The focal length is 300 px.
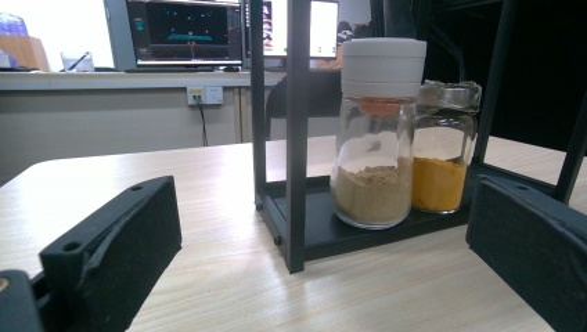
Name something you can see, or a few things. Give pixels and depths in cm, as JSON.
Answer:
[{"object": "rack", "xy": [294, 139], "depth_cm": 20.5}]

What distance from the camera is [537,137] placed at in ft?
4.231

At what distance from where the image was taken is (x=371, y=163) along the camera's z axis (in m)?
0.243

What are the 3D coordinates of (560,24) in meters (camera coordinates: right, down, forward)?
(1.052, -0.565, 1.184)

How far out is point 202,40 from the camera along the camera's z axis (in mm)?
1833

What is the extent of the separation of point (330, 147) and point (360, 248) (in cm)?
36.3

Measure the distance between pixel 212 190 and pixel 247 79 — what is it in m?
1.364

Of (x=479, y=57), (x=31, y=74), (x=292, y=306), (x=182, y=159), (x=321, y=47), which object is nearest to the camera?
(x=292, y=306)

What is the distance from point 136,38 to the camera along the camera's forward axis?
169.0cm

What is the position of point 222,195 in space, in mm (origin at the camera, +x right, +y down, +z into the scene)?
(-88, 35, 373)

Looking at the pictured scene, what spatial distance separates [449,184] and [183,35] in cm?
187.7

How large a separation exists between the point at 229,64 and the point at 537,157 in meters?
1.759

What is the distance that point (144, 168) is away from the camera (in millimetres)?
477

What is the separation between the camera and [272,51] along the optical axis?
76.37 inches

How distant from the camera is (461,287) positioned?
0.703ft

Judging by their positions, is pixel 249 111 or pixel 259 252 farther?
pixel 249 111

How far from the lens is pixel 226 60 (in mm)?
1922

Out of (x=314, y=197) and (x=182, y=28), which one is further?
(x=182, y=28)
